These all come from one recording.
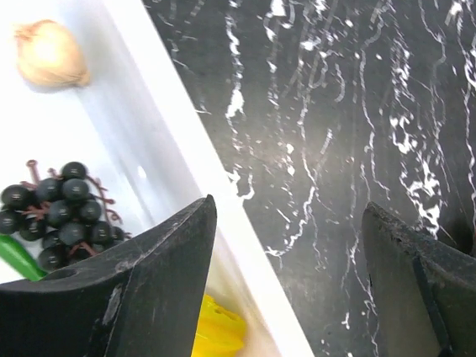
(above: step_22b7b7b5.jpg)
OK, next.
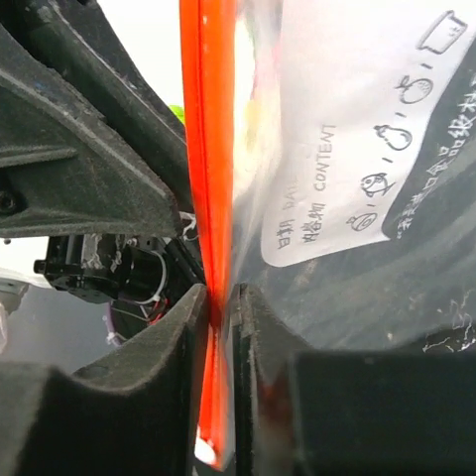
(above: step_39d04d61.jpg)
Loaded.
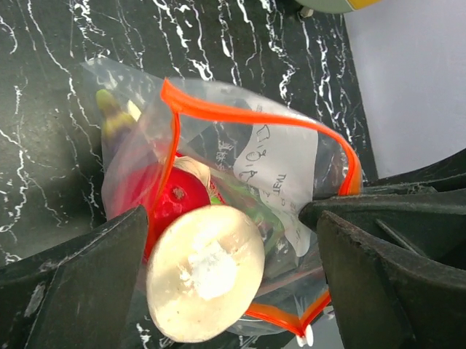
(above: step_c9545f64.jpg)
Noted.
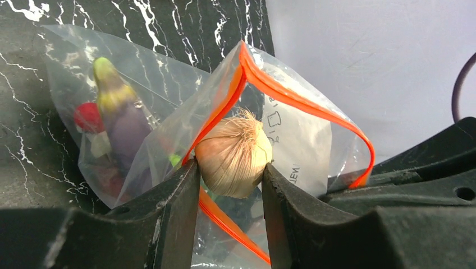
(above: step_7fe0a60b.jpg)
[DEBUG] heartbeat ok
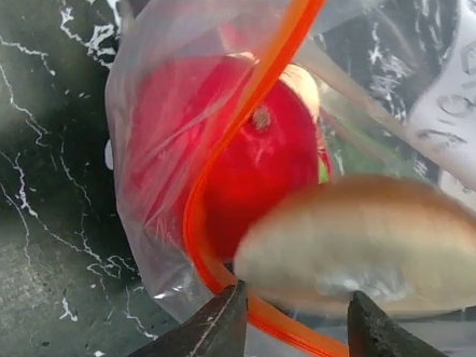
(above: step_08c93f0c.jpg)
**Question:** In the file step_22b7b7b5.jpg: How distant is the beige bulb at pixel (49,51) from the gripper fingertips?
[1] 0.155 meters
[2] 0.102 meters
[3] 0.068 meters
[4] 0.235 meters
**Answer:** [4]

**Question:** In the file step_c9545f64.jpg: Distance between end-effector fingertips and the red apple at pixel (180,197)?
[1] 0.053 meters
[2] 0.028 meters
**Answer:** [1]

